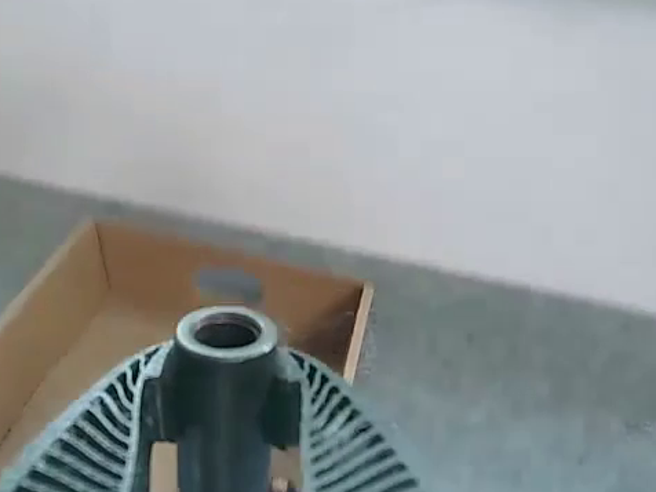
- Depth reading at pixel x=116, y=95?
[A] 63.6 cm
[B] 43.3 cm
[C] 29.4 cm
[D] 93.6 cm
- B
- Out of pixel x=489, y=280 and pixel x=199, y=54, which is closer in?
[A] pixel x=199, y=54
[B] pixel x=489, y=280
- A
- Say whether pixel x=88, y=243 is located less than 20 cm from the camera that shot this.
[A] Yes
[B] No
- B
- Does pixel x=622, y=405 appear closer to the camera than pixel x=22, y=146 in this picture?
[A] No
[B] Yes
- B
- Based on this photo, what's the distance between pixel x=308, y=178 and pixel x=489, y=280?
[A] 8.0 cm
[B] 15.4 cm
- B
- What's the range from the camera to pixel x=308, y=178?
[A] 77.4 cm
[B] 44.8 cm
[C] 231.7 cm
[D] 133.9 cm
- B
